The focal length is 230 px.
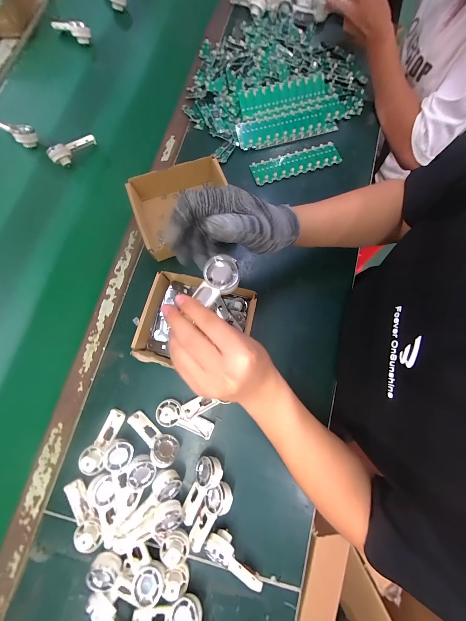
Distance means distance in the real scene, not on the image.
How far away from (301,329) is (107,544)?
0.425 meters

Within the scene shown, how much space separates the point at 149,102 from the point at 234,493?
0.976 metres

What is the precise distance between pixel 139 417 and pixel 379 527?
1.096 ft

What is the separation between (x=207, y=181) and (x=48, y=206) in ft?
1.170

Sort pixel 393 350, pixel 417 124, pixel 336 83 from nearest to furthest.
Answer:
pixel 393 350
pixel 417 124
pixel 336 83

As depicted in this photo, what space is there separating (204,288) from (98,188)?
0.446m

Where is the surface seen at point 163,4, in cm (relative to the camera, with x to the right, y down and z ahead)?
(-19.9, -88.3, 66.7)

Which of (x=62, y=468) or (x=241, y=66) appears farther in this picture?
(x=241, y=66)

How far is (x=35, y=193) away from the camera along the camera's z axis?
19.09 inches

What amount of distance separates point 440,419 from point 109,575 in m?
0.444

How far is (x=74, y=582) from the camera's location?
0.336 metres

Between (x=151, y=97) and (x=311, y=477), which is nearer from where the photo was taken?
(x=311, y=477)

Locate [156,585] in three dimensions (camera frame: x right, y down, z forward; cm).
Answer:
(-10.2, 36.6, 30.8)

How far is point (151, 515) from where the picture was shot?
0.327m

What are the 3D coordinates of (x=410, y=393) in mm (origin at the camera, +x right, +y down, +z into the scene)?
(171, 80, 223)

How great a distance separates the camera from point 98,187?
1.692ft

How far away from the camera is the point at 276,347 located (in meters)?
0.400

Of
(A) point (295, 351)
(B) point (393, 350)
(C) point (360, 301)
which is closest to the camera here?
(B) point (393, 350)

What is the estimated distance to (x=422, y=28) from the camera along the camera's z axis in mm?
465

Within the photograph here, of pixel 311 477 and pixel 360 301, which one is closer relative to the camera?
pixel 311 477

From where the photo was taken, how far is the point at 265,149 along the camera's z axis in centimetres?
47.5

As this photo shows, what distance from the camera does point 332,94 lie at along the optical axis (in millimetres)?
494

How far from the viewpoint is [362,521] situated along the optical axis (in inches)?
10.29
